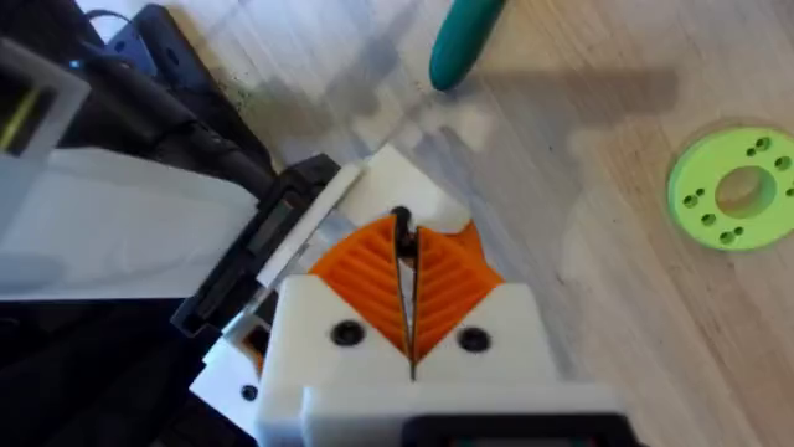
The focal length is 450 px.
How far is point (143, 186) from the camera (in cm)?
15.7
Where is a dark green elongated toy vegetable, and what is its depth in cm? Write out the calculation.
Location: (462, 40)
Opposite edges: (439, 29), (482, 50)
Apparent size = sqrt((482 - 439)**2 + (50 - 29)**2) = 48 px
Physical size ~ 3.5 cm
Depth = focal length * physical size / apparent size = 450 * 3.5 / 48 = 32.8 cm
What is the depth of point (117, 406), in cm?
96.2
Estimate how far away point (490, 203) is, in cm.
37.5
